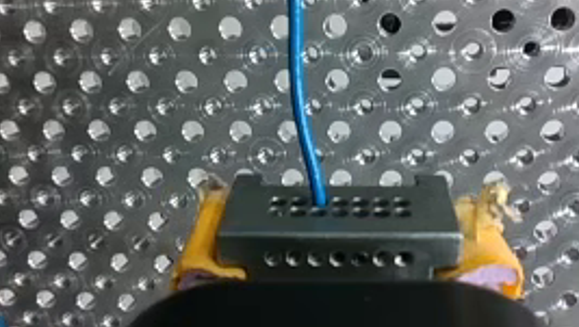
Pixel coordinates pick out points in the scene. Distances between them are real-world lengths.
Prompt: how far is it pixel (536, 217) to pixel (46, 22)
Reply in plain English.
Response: 20.8 cm

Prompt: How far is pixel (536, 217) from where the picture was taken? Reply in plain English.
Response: It's 24.8 cm away.

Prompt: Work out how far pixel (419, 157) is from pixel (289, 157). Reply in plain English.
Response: Best guess: 5.2 cm.

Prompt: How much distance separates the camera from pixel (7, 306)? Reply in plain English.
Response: 31.6 cm from the camera.

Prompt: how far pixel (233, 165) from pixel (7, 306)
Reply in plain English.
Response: I'd say 13.6 cm.

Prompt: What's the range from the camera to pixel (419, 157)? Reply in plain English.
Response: 25.1 cm from the camera.

